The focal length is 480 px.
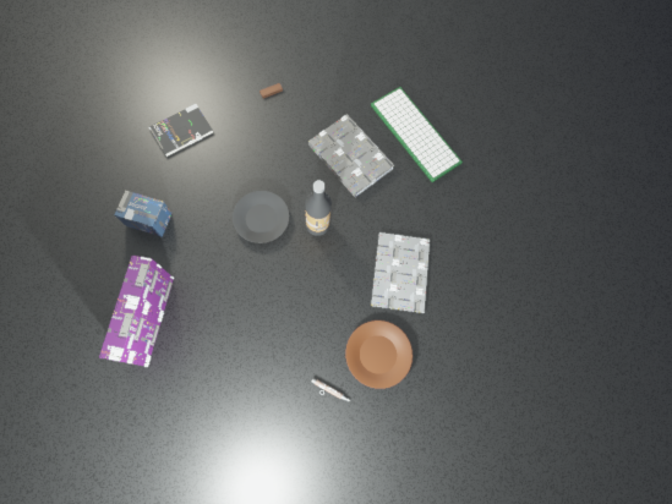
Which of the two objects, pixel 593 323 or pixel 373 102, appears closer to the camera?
pixel 593 323

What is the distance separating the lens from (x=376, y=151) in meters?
1.63

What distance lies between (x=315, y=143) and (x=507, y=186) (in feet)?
2.20

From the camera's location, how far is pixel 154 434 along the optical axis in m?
1.36

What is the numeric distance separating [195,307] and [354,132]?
78.1 centimetres

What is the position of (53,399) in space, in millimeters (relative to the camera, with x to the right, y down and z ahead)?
(-809, 422, 1373)

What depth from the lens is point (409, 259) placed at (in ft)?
5.04

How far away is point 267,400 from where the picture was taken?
1.40 m

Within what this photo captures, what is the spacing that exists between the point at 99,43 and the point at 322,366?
1388 mm

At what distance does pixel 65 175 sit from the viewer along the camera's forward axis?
157.5 centimetres

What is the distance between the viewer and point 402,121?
167.6 centimetres

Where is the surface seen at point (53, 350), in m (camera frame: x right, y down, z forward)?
(-0.832, 0.290, 1.413)

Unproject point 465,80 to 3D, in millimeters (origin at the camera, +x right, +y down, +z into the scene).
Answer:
(474, -628, 1758)

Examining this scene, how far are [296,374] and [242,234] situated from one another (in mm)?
469

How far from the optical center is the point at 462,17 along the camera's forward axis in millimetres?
1840

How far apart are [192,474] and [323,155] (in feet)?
3.43

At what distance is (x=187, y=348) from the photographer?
1433mm

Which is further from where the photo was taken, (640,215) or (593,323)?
(640,215)

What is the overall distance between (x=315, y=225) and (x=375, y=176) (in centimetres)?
29.0

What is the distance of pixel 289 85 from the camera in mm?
1717
